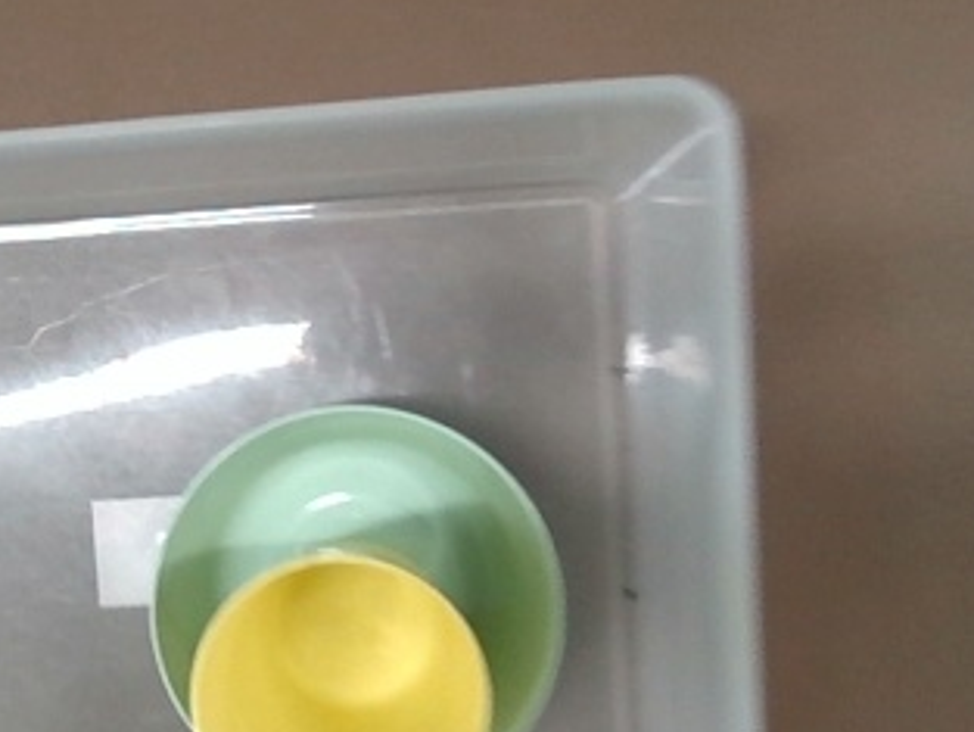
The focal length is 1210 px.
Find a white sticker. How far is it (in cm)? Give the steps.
Position in the image: (126, 524)
Endpoints: (135, 499), (135, 605)
Span in pixels = 605 - 499 = 106 px
True span ~ 3.5 cm
Distance = focal length * true span / span in pixels = 1210 * 3.5 / 106 = 40.0 cm
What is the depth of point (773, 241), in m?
0.380
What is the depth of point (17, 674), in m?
0.403
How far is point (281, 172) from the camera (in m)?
0.343
